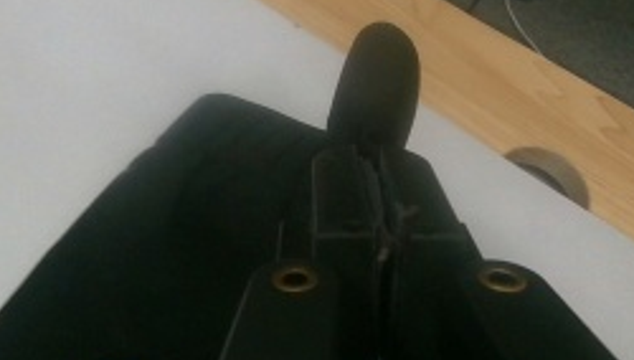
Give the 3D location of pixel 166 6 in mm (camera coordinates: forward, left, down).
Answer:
(287, 80, -92)

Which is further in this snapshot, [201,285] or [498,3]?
[498,3]

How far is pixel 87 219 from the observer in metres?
0.218

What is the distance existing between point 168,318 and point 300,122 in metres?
0.106

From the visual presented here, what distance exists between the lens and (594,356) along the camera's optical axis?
5.8 cm

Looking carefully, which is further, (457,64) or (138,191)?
(457,64)

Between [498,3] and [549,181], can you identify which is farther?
[498,3]

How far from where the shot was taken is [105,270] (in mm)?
209

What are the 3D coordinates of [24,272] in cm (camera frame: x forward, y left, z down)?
(21.1, 11.3, 3.6)

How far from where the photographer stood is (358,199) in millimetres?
89

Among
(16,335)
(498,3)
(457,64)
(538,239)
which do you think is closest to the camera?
(16,335)

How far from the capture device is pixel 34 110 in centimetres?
24.7

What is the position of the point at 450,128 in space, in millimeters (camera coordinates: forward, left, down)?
(270, -65, -26)

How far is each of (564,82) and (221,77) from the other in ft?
0.656

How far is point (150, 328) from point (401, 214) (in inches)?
5.80

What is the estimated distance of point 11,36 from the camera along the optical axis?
267 mm

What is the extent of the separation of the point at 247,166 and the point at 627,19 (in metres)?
1.319

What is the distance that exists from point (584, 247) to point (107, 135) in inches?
8.57

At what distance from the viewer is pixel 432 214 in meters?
0.084

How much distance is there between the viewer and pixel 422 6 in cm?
34.2

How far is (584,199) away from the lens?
0.283 metres

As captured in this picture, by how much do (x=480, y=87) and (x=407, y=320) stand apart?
26.0 centimetres

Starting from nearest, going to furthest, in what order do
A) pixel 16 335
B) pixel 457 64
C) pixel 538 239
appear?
pixel 16 335 < pixel 538 239 < pixel 457 64
